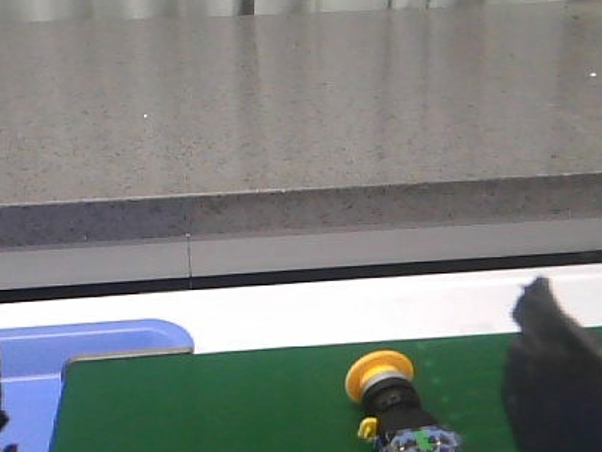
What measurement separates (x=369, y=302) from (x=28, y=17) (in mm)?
787

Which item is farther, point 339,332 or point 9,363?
point 339,332

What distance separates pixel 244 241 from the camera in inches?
24.73

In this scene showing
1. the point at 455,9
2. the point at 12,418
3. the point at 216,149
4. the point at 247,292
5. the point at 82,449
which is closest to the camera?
the point at 82,449

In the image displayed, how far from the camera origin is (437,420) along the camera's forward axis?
1.346 feet

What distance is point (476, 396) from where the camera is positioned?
426mm

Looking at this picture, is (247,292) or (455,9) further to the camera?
(455,9)

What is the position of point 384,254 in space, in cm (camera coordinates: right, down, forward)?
(7.4, 2.6, 65.9)

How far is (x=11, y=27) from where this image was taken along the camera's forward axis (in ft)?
3.57

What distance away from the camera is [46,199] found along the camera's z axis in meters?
0.58

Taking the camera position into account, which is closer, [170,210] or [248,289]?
[170,210]

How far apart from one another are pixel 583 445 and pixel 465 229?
1.900 feet

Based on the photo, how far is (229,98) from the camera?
81.5cm

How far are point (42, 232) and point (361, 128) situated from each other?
1.068 feet

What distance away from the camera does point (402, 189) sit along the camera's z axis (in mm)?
621

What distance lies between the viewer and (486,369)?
0.45 metres

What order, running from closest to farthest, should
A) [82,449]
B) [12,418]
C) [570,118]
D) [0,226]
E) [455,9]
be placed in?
[82,449], [12,418], [0,226], [570,118], [455,9]

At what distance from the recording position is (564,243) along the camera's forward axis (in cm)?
67.8

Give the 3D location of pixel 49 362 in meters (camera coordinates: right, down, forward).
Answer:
(-0.185, 0.100, 0.530)

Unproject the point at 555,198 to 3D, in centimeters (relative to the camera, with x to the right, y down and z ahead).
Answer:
(21.7, -2.4, 64.3)

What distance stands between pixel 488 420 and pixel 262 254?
0.28 meters

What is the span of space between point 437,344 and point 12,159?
41.5cm

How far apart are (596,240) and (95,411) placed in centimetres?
47.6
